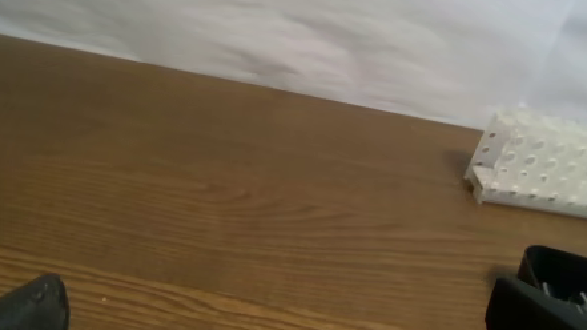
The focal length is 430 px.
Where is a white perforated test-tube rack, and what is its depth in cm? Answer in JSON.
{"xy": [554, 164], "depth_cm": 44.0}
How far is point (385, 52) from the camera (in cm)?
59.5
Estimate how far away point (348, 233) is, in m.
0.387
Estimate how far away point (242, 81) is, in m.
0.644
